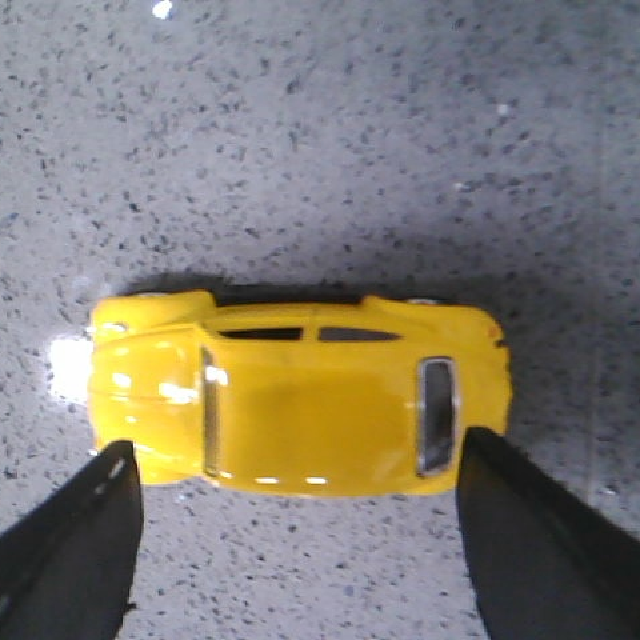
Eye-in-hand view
Where does the yellow beetle sit relative to the end effector, in its frame, along all three axes in centimeters? Answer in JSON. Count right and up and forward as positive.
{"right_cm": -0.5, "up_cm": 0.2, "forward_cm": 2.8}

